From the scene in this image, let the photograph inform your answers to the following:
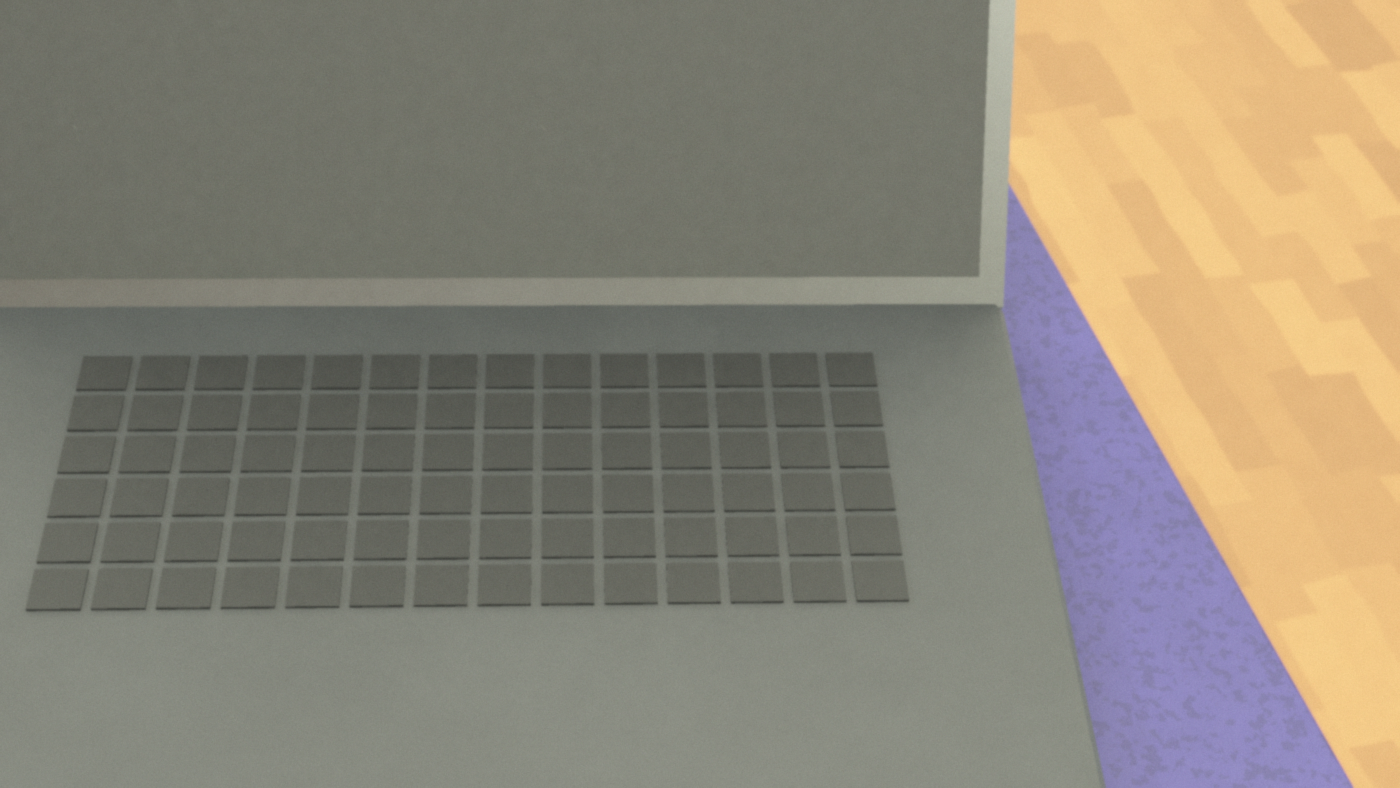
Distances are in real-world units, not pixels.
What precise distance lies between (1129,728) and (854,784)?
9.0cm

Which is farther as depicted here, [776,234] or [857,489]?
[776,234]

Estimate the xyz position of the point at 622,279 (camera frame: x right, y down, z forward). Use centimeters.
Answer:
(-2.7, -3.9, 77.4)

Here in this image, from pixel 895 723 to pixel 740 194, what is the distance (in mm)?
207

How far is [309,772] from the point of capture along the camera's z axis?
628 millimetres

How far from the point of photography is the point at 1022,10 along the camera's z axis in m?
2.527

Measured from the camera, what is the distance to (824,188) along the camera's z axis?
770 millimetres

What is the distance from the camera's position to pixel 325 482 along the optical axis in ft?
2.323

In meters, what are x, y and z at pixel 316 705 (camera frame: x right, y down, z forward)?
(-0.110, 0.089, 0.645)

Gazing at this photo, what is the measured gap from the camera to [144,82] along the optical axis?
748mm

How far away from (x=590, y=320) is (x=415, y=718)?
0.586 feet

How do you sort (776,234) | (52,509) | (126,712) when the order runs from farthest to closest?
(776,234), (52,509), (126,712)

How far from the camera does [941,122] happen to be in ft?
2.514

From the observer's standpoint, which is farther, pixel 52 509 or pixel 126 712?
pixel 52 509

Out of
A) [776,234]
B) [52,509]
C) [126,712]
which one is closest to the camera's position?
[126,712]

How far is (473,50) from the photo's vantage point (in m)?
0.752

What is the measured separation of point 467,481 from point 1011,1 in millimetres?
244

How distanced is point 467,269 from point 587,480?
0.100 metres

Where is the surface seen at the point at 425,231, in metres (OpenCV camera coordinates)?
(-0.093, -0.055, 0.766)

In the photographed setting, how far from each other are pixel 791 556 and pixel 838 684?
5.2cm

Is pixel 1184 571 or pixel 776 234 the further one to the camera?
pixel 776 234

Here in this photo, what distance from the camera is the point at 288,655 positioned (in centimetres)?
65.8

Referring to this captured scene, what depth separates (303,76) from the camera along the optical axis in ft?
2.463
